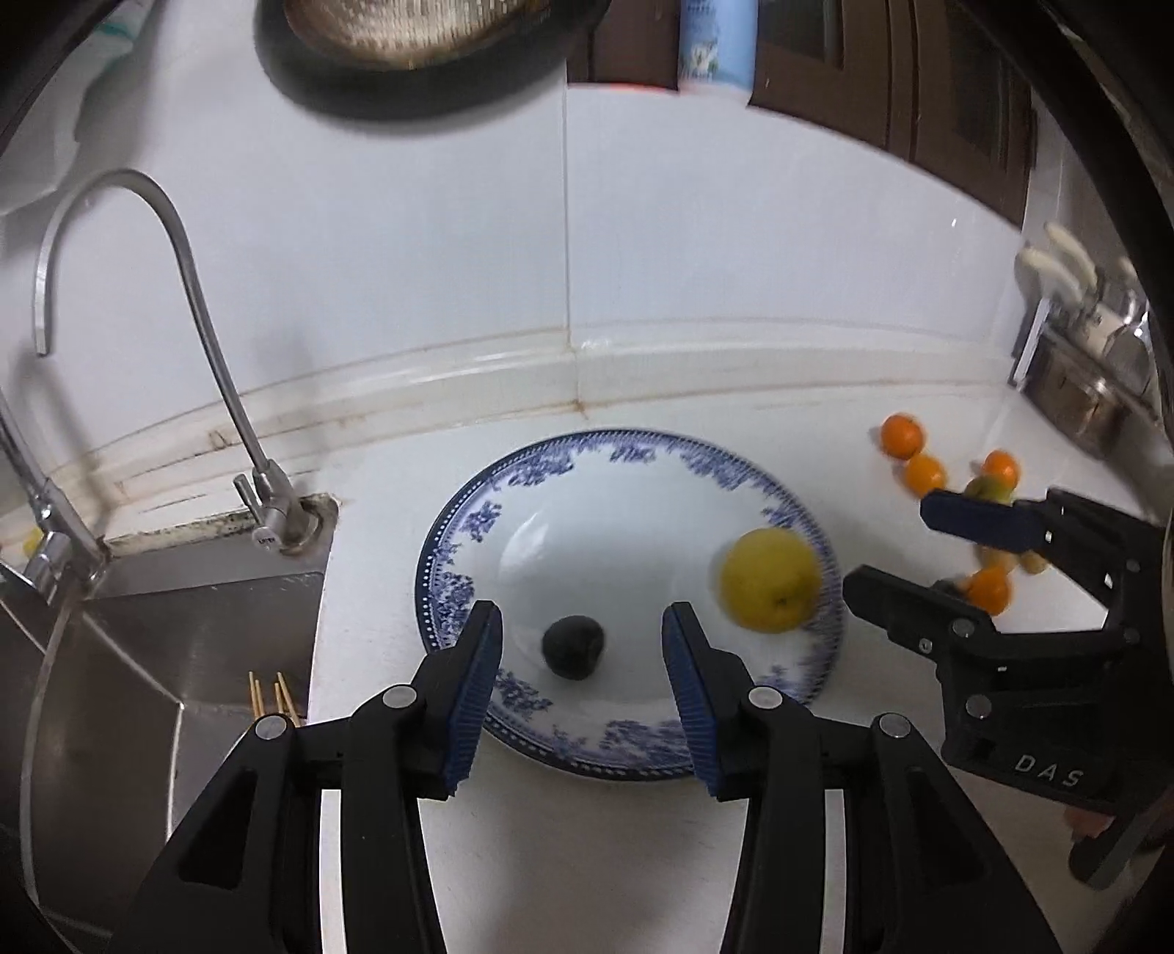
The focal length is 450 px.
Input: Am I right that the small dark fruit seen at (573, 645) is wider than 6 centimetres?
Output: No.
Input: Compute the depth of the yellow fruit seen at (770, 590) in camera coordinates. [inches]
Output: Approximately 7 inches.
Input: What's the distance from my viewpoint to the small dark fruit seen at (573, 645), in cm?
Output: Approximately 18 centimetres.
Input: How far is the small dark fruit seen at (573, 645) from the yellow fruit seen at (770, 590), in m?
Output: Approximately 0.09 metres.
